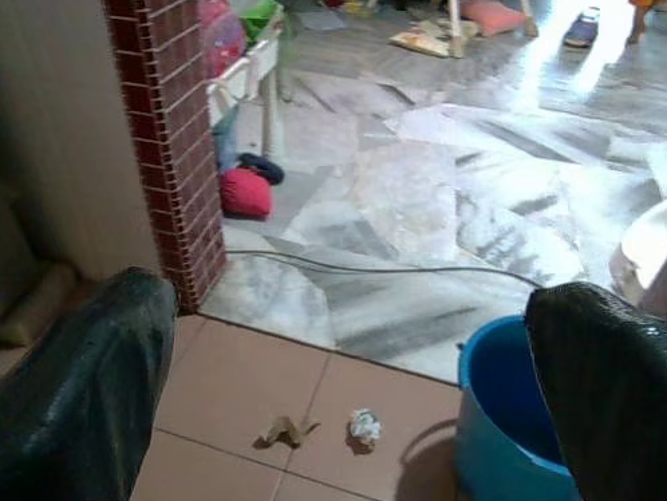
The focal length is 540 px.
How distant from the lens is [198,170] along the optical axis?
3.449ft

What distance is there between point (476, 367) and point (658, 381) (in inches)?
32.83

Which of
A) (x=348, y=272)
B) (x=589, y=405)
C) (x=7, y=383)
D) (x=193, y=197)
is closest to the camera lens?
(x=7, y=383)

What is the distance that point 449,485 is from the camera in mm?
914

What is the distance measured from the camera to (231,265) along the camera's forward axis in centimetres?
129.0

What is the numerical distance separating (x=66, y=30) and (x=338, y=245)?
755 millimetres

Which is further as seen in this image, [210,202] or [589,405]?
[210,202]

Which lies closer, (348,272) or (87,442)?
(87,442)

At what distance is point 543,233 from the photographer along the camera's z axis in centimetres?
141.7

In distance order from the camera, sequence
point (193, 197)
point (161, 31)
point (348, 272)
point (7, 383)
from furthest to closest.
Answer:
point (348, 272) → point (193, 197) → point (161, 31) → point (7, 383)

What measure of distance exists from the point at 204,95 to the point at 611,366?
1019 mm

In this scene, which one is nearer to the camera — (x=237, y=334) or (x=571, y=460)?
(x=571, y=460)

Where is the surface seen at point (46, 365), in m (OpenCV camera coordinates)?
(-0.035, 0.014, 0.064)

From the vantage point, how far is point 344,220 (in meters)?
1.44

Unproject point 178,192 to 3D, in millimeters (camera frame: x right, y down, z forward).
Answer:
(-287, -108, 990)

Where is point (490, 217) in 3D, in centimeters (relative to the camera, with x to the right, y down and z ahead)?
(41.4, -8.6, 146.0)

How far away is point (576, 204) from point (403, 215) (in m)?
0.48

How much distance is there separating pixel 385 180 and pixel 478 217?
29.0cm

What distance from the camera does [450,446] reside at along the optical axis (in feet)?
3.16

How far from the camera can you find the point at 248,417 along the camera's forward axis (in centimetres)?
98.8

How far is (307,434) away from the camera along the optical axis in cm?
96.7

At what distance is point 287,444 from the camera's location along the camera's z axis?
3.123 feet

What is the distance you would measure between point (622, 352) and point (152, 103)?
906 millimetres
